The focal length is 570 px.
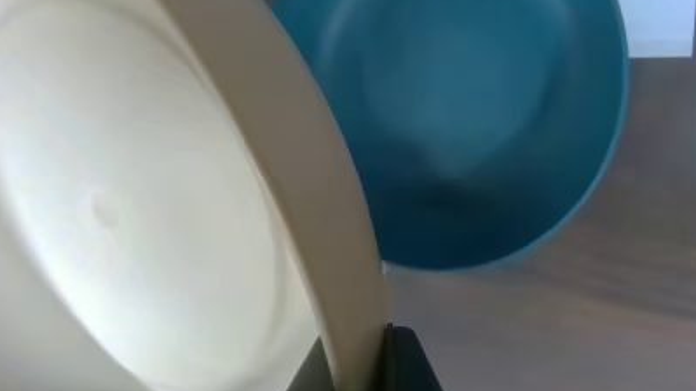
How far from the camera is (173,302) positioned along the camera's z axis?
0.17 meters

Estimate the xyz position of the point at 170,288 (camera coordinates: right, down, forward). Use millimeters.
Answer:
(-52, 27, 168)

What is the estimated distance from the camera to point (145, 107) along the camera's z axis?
14.5 centimetres

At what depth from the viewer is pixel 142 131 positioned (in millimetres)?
149

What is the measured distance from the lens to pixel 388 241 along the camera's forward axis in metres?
0.31

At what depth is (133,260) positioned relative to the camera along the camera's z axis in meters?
0.17

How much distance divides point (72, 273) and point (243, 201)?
0.276ft

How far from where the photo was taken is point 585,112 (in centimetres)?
27.1

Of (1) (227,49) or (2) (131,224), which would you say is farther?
(2) (131,224)

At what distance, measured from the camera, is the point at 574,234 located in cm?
32.0

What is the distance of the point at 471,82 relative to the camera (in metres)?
0.32

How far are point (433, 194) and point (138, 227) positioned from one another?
0.645 ft

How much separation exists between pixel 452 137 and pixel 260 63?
253 mm

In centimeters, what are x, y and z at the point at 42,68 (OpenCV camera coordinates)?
(-8.6, -3.6, 15.6)

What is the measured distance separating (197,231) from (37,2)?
74 millimetres

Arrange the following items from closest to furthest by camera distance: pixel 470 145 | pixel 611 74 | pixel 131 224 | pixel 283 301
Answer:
pixel 283 301 → pixel 131 224 → pixel 611 74 → pixel 470 145

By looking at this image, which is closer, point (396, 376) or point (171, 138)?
point (396, 376)

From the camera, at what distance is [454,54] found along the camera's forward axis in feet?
1.06

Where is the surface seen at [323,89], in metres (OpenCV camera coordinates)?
(-0.015, -0.066, 0.351)

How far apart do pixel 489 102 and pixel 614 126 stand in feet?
0.26

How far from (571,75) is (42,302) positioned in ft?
0.82

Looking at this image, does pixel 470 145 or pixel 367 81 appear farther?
pixel 367 81

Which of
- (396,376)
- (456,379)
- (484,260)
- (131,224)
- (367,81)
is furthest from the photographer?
(456,379)
